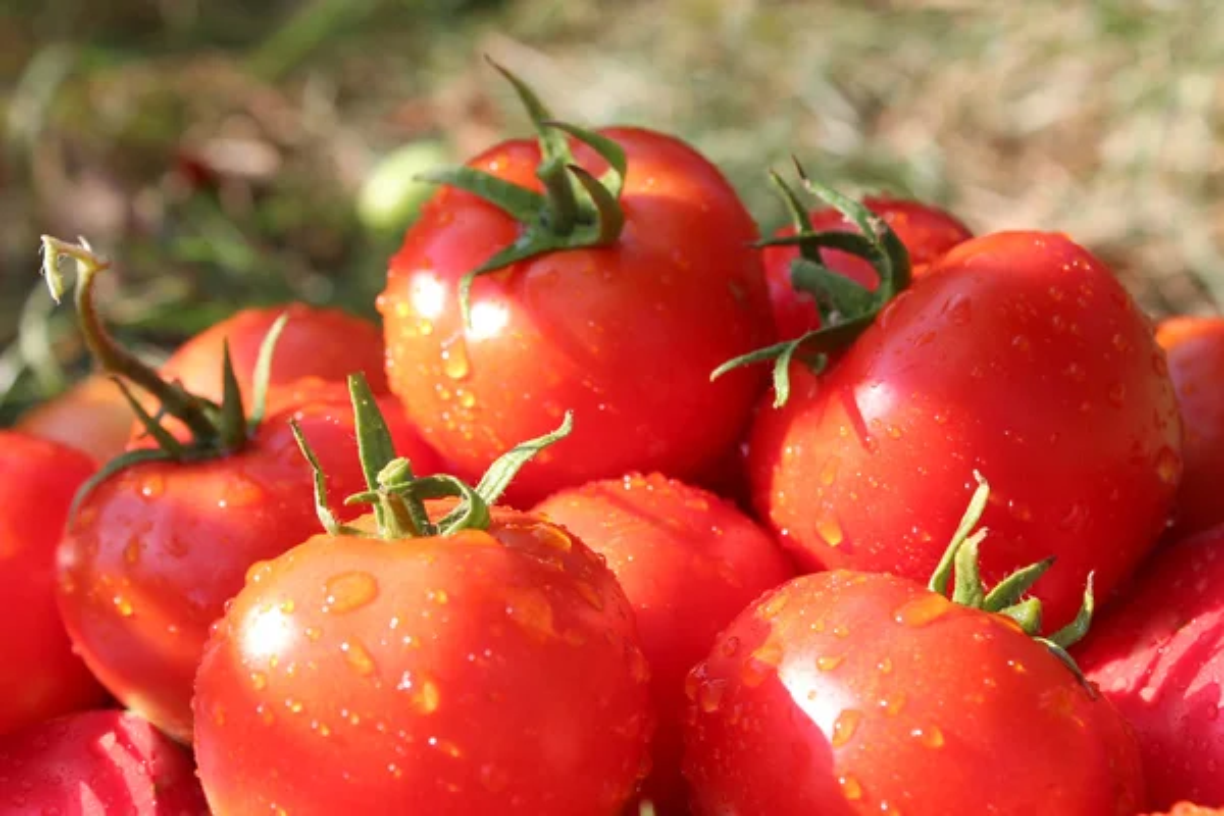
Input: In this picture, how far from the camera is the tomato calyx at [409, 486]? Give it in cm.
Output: ~30.3 centimetres
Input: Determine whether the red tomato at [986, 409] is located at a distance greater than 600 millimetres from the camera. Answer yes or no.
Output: no
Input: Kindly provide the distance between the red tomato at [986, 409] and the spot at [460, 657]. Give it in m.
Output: ~0.091 metres
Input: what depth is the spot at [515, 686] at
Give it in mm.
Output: ~299 millimetres
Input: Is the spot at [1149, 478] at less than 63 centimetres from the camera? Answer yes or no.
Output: yes
